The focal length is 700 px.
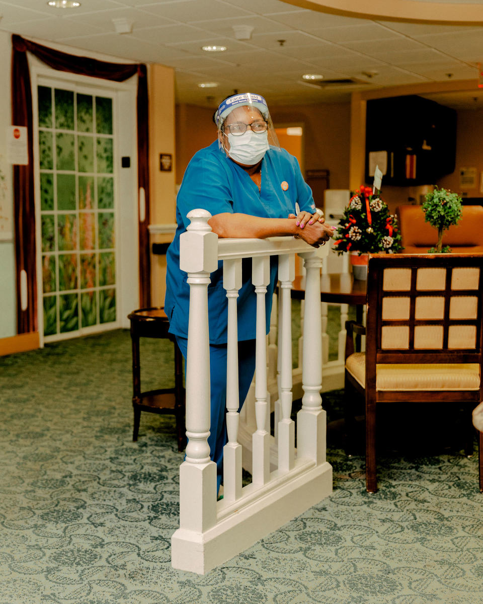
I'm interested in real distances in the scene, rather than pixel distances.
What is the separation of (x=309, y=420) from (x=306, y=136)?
8.53 metres

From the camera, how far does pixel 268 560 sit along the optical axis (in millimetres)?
2260

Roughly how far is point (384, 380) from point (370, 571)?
2.55 feet

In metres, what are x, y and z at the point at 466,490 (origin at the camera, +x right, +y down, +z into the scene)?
(0.91, 0.76, 2.83)

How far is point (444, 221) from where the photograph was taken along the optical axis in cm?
357

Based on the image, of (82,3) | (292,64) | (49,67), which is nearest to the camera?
(82,3)

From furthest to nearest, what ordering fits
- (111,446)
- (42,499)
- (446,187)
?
1. (446,187)
2. (111,446)
3. (42,499)

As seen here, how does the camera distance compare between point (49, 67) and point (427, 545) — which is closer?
point (427, 545)

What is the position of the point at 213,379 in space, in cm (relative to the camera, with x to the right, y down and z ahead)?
(-10, 27, 246)

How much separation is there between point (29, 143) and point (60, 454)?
343cm

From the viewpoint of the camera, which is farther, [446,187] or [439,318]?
[446,187]

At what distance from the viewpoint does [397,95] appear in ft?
29.7

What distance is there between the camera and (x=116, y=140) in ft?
23.1

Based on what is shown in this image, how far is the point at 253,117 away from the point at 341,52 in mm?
4692

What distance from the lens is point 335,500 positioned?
2760 mm

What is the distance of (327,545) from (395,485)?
0.63 m

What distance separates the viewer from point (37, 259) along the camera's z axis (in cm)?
607

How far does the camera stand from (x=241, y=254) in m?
2.28

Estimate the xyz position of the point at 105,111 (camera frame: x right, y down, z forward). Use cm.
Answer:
(-133, -186, 685)

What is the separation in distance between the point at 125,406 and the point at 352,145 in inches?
250

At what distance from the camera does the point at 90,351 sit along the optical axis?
19.1ft

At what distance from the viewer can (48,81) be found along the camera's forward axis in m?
6.16
